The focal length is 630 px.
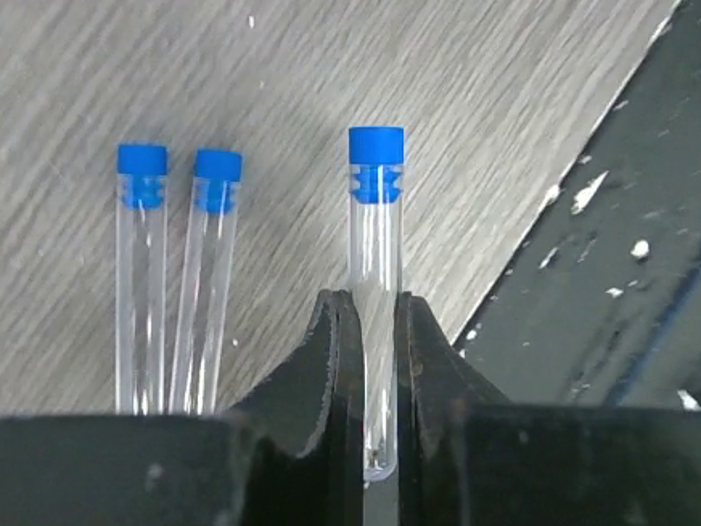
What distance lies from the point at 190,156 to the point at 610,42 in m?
0.139

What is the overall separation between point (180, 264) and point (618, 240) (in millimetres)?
141

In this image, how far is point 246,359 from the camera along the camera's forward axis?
19.1 cm

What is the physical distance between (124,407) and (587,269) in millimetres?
151

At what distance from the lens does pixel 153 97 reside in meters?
0.177

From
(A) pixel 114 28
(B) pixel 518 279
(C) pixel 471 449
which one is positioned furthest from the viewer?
(B) pixel 518 279

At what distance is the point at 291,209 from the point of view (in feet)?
0.616

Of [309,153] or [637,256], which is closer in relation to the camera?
[309,153]

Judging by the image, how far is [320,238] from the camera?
0.190 m

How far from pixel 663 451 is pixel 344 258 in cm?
16.0

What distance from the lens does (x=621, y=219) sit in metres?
0.208

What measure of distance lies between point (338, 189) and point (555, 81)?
79 millimetres

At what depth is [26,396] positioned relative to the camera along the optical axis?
0.594 feet

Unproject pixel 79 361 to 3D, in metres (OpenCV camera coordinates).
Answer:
(-0.075, 0.027, 0.182)

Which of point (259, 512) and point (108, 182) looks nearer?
point (259, 512)

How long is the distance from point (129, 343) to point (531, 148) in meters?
0.135

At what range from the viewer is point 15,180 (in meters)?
0.174

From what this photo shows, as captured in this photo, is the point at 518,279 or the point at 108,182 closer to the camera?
the point at 108,182

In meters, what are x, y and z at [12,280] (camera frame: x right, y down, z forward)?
(-0.092, 0.005, 0.177)

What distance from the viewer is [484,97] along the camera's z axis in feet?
0.638

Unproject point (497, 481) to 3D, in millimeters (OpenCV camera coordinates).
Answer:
(8, 11, 32)

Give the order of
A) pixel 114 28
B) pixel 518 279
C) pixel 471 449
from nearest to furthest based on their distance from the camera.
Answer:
pixel 471 449
pixel 114 28
pixel 518 279

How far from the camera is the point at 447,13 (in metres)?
0.189
